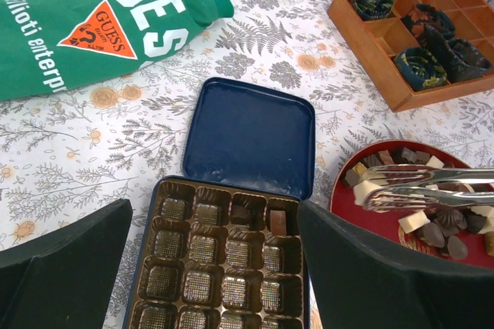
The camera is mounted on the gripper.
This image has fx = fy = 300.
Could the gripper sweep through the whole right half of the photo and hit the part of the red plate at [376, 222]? yes
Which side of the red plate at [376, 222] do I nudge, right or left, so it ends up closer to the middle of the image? right
